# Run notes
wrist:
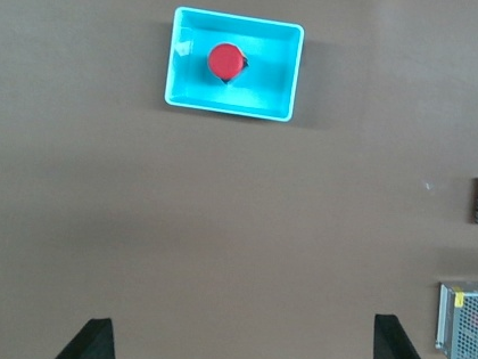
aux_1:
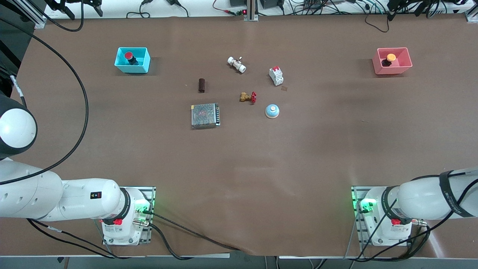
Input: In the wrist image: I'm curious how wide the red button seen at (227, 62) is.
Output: 1.5 inches or so.
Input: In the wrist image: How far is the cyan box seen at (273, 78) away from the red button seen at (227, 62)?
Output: Around 3.7 inches.
